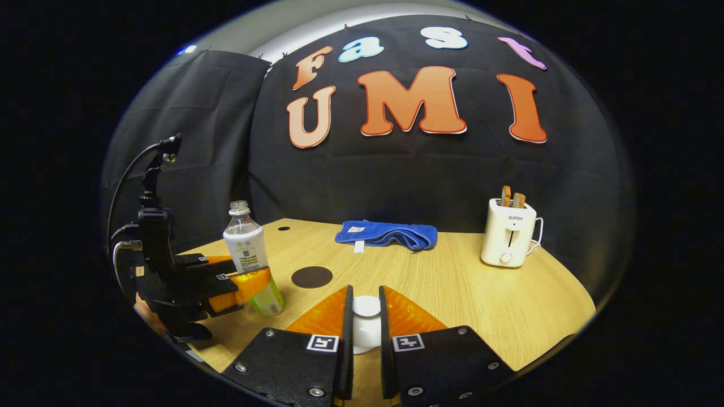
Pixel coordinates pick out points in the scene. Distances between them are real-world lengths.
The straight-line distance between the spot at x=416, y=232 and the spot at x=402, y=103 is 48.8 centimeters.
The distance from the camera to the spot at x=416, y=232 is 51.0 centimeters.
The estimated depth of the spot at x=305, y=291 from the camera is 31.4 centimeters.
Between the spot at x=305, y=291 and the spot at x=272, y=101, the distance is 113.8 centimeters.
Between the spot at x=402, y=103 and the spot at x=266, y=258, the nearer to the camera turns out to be the spot at x=266, y=258.
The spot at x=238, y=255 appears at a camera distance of 18.1 centimeters.
